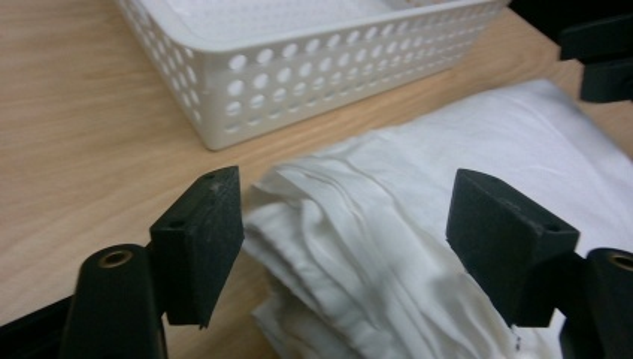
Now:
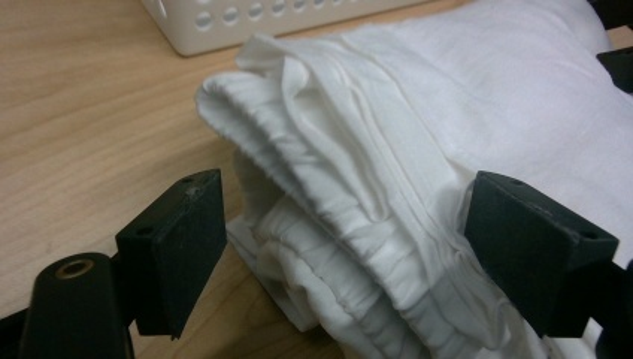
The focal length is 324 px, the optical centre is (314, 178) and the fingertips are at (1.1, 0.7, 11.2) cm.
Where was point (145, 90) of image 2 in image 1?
[182, 185]
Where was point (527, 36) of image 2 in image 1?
[504, 144]
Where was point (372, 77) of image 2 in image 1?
[372, 196]
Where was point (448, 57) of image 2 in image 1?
[438, 164]
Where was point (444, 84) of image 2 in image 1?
[435, 192]
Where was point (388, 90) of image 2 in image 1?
[385, 207]
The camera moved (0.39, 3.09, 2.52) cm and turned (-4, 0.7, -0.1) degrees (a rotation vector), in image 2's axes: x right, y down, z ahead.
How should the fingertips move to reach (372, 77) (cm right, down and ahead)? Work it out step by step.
Same point in image 1: (372, 196)
Lens distortion: small
With the camera's turn undone = (372, 196) rotated by (4, -0.7, 0.1) degrees = (368, 173)
Shift in y = 173 - 77 = 96 px
Pixels from centre = 173 - 178 = -5 px
Depth = (focal length * move down - pixels from centre * move ahead) / shift = (324 * 3.09 - (-5) * 2.52) / 96 = (1001.16 - (-12.6)) / 96 = 1013.76 / 96 = 10.6 cm
Right of the camera = (x - centre x) * depth / focal length = (372 - 314) * 10.6 / 324 = 1.9 cm
Down from the camera = (y - centre y) * depth / focal length = (77 - 178) * 10.6 / 324 = -3.3 cm
Offset = (right, down, depth) - fingertips = (1.9, -3.3, 10.6) - (1.1, 0.7, 11.2) = (0.8, -4.0, -0.6) cm
Between the fingers? no
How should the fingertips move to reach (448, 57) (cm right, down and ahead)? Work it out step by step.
Same point in image 1: (438, 164)
Lens distortion: small
With the camera's turn undone = (438, 164) rotated by (4, -0.7, 0.1) degrees = (434, 142)
Shift in y = 142 - 57 = 85 px
Pixels from centre = 142 - 178 = -36 px
Depth = (focal length * move down - pixels from centre * move ahead) / shift = (324 * 3.09 - (-36) * 2.52) / 85 = (1001.16 - (-90.72)) / 85 = 1091.88 / 85 = 12.8 cm
Right of the camera = (x - centre x) * depth / focal length = (448 - 314) * 12.8 / 324 = 5.3 cm
Down from the camera = (y - centre y) * depth / focal length = (57 - 178) * 12.8 / 324 = -4.8 cm
Offset = (right, down, depth) - fingertips = (5.3, -4.8, 12.8) - (1.1, 0.7, 11.2) = (4.2, -5.5, 1.6) cm
Between the fingers? no
